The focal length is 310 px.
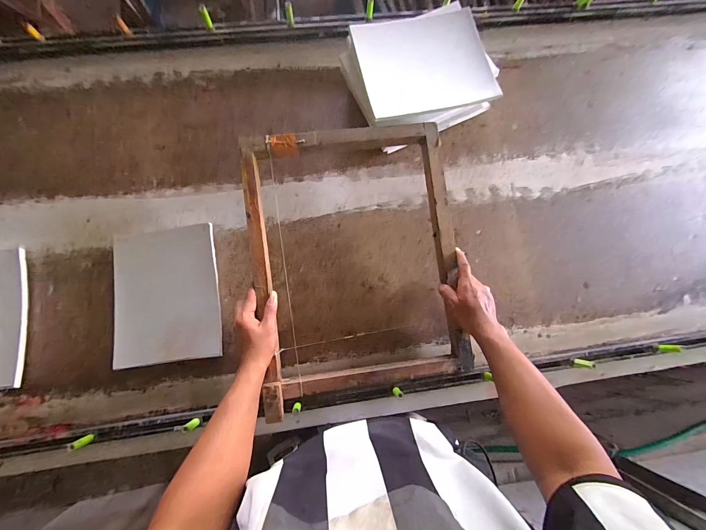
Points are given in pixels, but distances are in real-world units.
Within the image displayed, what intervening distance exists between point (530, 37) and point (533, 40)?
0.013m

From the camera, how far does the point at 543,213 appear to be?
0.713 m

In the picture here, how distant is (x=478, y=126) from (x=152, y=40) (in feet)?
2.496

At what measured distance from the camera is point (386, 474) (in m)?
0.369

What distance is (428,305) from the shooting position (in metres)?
0.663

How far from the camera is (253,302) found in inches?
22.77

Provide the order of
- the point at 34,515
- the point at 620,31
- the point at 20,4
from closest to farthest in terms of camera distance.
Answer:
the point at 620,31, the point at 20,4, the point at 34,515

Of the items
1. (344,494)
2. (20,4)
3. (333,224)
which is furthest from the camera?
(20,4)

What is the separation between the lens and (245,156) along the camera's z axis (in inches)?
23.59

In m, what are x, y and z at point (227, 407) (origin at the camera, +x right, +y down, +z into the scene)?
(-0.187, 0.212, 0.464)

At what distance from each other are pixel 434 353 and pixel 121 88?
2.958 feet

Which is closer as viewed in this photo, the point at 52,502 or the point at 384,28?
the point at 384,28

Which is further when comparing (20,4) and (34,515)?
(34,515)

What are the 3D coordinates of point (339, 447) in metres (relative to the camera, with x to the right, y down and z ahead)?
(-0.020, 0.261, 0.448)

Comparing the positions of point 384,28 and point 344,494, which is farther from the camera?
point 384,28

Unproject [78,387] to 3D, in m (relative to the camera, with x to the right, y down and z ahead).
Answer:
(-0.526, 0.234, 0.598)

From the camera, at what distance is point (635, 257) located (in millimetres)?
697

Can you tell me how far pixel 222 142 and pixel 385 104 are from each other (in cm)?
36.7

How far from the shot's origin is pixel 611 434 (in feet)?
3.198

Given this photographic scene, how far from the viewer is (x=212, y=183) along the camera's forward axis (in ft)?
2.244

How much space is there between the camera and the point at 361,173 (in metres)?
0.713

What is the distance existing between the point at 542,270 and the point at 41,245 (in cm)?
105.4

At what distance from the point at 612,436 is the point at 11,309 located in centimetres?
157.1
